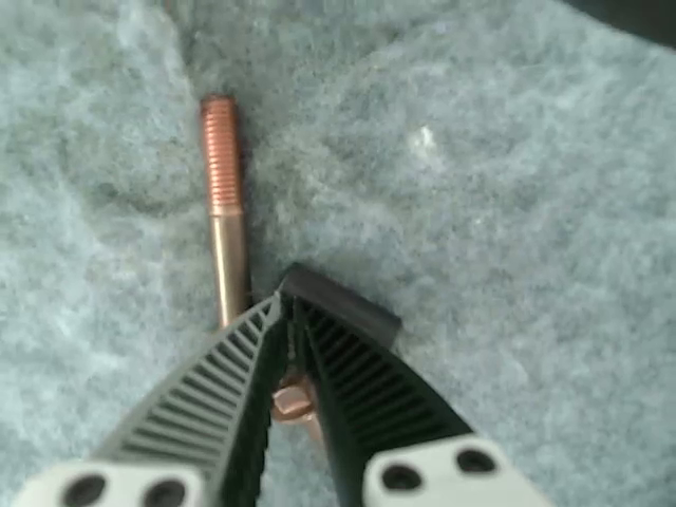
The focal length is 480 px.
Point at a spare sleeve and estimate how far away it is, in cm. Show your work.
Position in the image: (343, 304)
Edges: (285, 273), (397, 333)
Span in the image = √((397 − 285)² + (333 − 273)²) = 127 px
Actual span ≈ 3.5 cm
Depth = focal length × actual span ÷ span in the image = 480 × 3.5 ÷ 127 = 13.2 cm
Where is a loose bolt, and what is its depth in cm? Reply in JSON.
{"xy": [224, 211], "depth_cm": 12.2}
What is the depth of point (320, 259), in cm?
13.2
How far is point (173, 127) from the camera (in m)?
0.123
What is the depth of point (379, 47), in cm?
11.9
